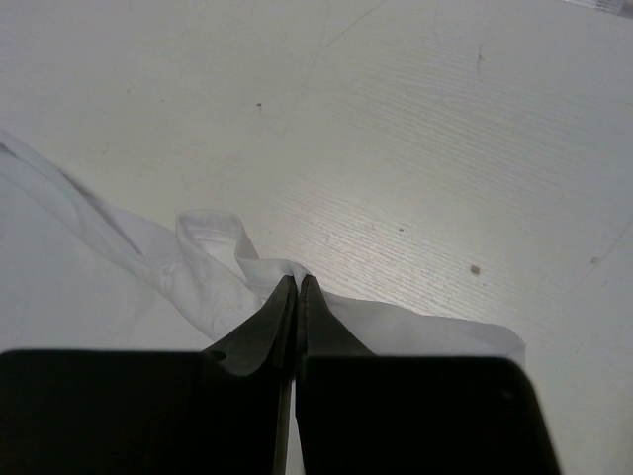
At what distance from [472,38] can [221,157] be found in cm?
21.4

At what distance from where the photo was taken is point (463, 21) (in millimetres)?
296

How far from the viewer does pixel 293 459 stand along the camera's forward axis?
3.02 inches

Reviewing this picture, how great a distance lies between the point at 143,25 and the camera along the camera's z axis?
353mm

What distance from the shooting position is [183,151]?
12.41 inches

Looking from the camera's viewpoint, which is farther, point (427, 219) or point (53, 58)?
point (53, 58)

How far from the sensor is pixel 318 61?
0.311 metres

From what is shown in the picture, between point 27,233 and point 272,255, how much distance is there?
0.219 metres

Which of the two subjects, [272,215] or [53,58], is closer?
[272,215]

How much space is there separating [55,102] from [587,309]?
0.456 m

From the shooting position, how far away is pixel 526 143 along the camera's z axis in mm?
266

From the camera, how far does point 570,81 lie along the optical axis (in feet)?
0.888

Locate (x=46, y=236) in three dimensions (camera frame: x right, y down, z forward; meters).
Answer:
(-0.226, -0.006, 0.321)

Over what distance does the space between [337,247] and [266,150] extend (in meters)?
0.096

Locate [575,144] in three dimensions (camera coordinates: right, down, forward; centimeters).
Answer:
(17.6, -6.7, 26.0)

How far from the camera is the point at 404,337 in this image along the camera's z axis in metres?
0.252

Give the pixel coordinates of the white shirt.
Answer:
(203, 267)

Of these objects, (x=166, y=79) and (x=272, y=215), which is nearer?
(x=272, y=215)
